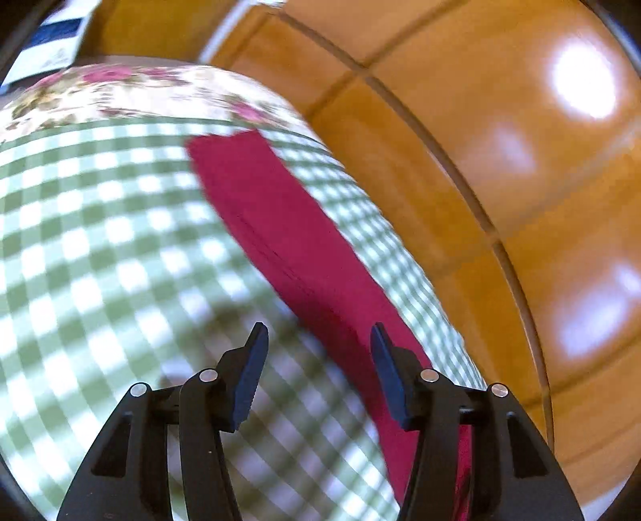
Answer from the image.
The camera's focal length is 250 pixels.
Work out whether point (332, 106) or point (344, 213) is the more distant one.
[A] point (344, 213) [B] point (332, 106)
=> [B] point (332, 106)
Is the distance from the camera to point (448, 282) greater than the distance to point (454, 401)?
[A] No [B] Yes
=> [B] Yes
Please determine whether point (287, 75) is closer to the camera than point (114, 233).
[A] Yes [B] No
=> [B] No
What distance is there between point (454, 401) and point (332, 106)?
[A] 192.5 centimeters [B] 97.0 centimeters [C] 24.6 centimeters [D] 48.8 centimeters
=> [D] 48.8 centimeters
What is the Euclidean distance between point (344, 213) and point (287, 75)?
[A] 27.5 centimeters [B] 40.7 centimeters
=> [B] 40.7 centimeters
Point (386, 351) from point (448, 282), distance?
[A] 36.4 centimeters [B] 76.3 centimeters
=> [A] 36.4 centimeters
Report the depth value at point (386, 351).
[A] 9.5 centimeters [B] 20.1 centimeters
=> [A] 9.5 centimeters
